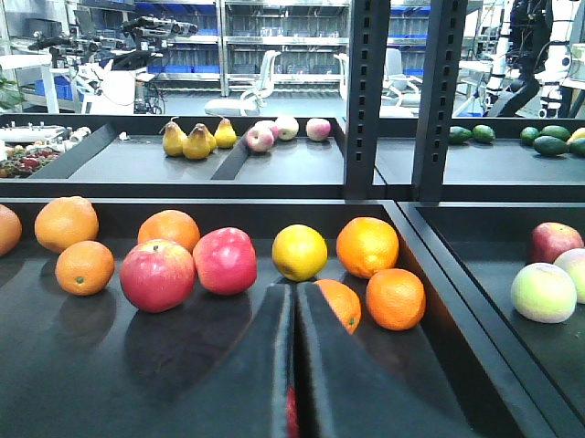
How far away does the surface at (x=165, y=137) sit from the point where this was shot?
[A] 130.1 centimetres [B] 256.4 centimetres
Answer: [A]
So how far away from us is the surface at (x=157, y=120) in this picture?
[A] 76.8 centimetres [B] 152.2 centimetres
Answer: [B]
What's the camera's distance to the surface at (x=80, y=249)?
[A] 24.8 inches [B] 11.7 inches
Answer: [A]
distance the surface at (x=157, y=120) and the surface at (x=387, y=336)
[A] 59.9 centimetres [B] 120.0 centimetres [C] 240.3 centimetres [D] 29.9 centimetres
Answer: [B]
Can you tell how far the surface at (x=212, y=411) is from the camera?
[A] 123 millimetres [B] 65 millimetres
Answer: [B]
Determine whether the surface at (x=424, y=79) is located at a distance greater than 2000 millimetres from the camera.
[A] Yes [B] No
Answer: [B]
